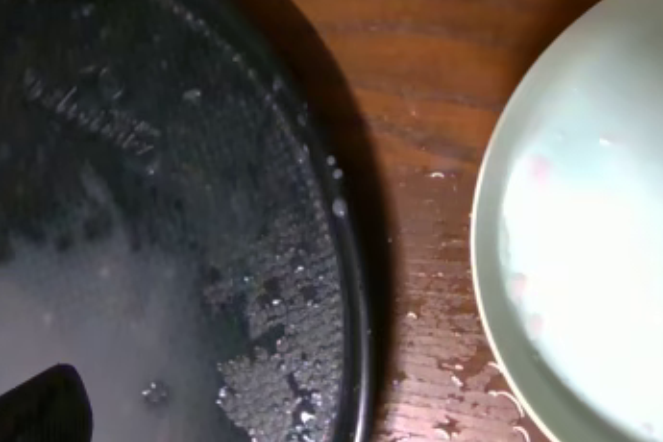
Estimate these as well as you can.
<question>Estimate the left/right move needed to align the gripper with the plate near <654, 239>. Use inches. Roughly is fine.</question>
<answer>Approximately 4 in to the right.</answer>
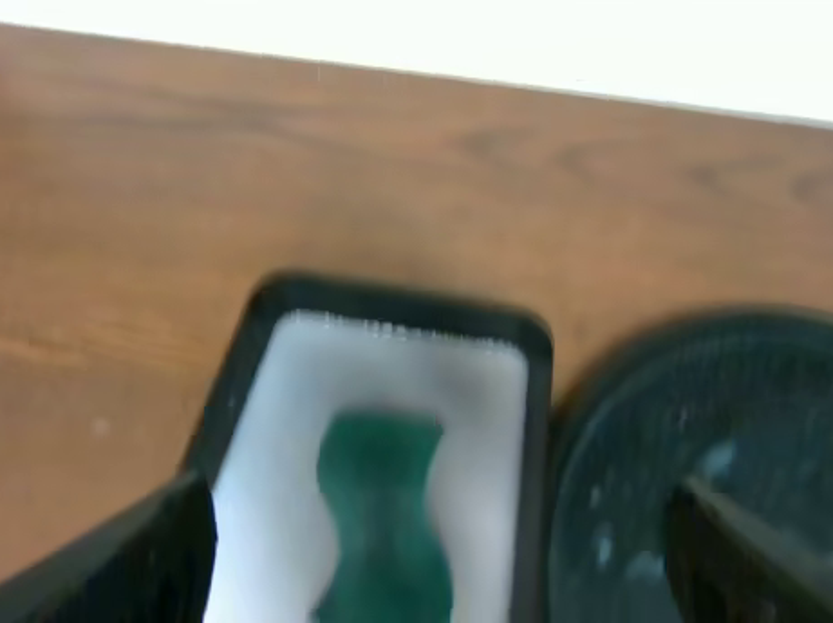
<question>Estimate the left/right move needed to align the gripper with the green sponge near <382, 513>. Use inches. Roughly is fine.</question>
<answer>Approximately 1 in to the left.</answer>
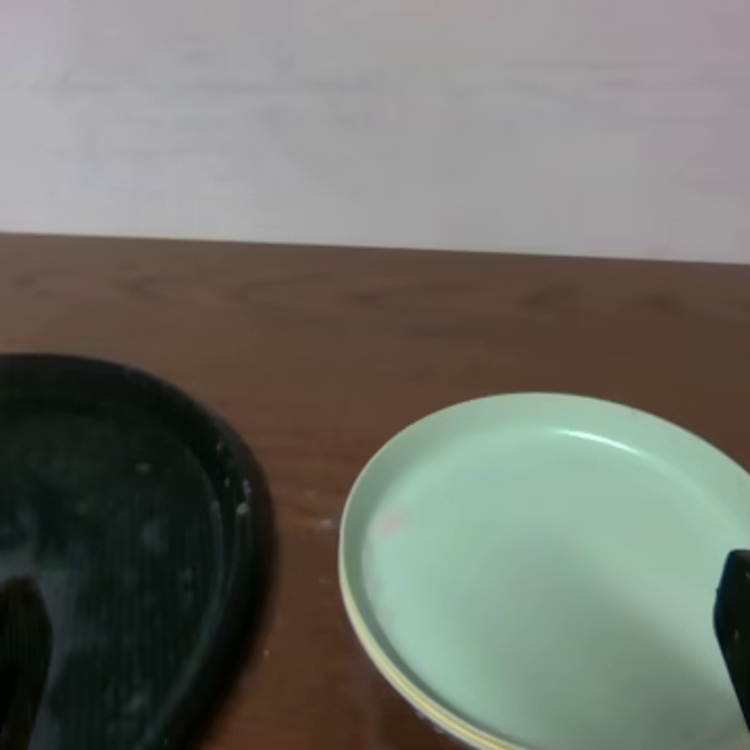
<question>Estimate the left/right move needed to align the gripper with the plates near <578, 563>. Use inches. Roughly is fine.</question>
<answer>Approximately 4 in to the right.</answer>
